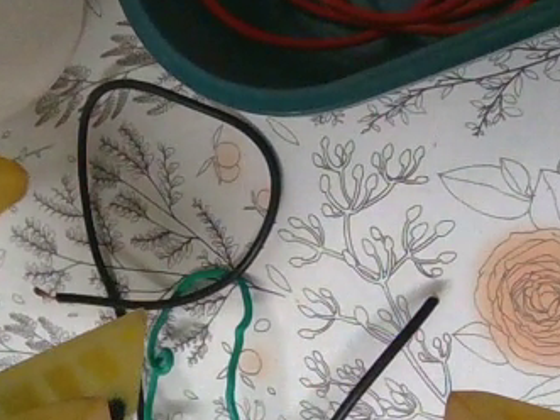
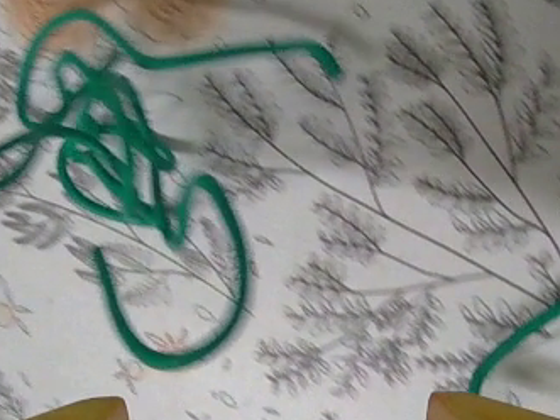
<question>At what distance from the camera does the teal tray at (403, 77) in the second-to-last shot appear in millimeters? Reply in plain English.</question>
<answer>Looking through the camera, the teal tray at (403, 77) in the second-to-last shot is about 125 mm away.</answer>
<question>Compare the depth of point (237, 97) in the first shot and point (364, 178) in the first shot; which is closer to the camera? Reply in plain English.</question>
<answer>Of point (237, 97) in the first shot and point (364, 178) in the first shot, the camera is closer to point (237, 97) in the first shot.</answer>
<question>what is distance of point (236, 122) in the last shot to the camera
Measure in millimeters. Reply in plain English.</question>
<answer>Seen from the camera, point (236, 122) in the last shot lies at a depth of 167 mm.</answer>
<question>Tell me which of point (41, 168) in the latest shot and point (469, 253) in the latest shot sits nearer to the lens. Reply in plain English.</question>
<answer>Weighing point (41, 168) in the latest shot against point (469, 253) in the latest shot for camera distance, the nearer is point (469, 253) in the latest shot.</answer>
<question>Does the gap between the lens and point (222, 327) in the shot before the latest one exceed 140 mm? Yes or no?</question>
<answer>Yes.</answer>
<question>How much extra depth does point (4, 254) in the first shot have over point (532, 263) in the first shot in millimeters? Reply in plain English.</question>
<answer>Along the optical axis, point (4, 254) in the first shot is offset behind point (532, 263) in the first shot by 88 mm.</answer>
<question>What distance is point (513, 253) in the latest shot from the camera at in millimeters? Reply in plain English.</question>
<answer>Along the camera's viewing axis, point (513, 253) in the latest shot is 142 mm out.</answer>
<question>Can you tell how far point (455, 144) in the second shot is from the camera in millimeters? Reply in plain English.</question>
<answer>Looking through the camera, point (455, 144) in the second shot is about 145 mm away.</answer>
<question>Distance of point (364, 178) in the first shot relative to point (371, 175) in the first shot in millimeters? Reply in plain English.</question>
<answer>A string stretched from point (371, 175) in the first shot to point (364, 178) in the first shot would measure 2 mm.</answer>
